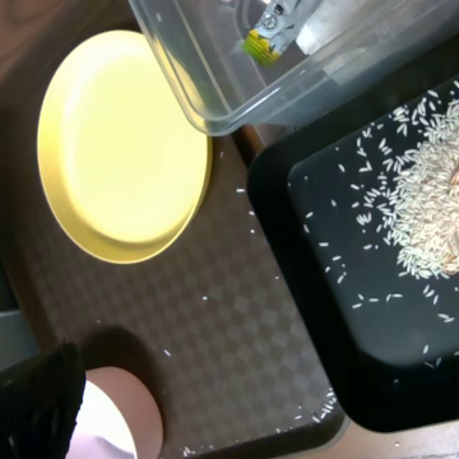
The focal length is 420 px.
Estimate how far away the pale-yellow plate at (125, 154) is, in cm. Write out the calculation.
True size ≈ 17.8 cm
Edges: (60, 66), (171, 241)
Size in pixels = √((171 - 60)² + (241 - 66)²) = 207 px
Depth = focal length · true size / size in pixels = 420 · 17.8 / 207 = 36.1 cm
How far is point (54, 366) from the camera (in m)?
0.085
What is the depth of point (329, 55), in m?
0.171
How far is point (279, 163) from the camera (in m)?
0.277
